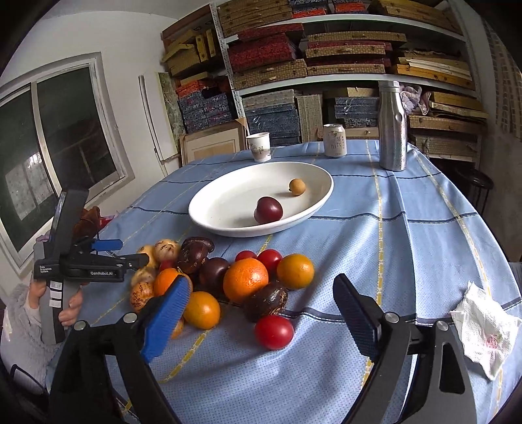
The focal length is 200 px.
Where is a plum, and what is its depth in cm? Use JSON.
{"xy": [268, 209], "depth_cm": 27.0}
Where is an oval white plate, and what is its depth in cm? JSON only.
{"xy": [228, 192], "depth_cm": 41.9}
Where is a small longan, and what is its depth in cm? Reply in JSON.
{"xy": [297, 187], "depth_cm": 34.0}
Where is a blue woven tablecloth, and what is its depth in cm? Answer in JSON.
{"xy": [408, 261], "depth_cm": 17.6}
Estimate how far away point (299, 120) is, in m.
1.291
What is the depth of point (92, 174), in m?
1.058
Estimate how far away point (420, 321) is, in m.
0.123
